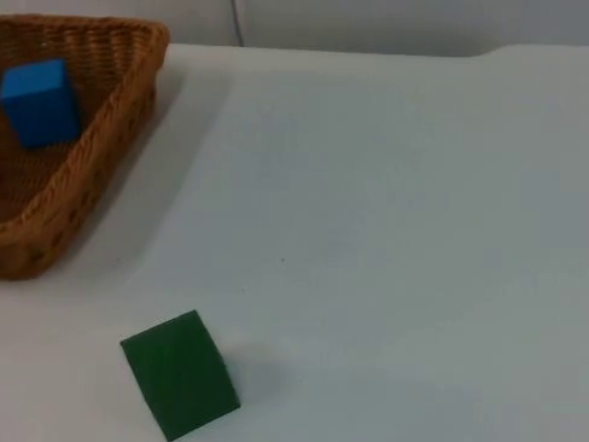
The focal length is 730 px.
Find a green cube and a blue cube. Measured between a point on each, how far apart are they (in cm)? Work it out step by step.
Green cube: at (179, 373), depth ≈ 43.2 cm
Blue cube: at (39, 103), depth ≈ 61.7 cm
Offset across the image ≈ 26.7 cm
Depth offset = 61.7 − 43.2 = 18.5 cm
Distance = √(offset across the image² + depth offset²) = √(26.7² + 18.5²) = 32.5 cm
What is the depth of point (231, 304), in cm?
52.9
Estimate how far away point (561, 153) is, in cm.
61.7
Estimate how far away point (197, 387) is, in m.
0.437
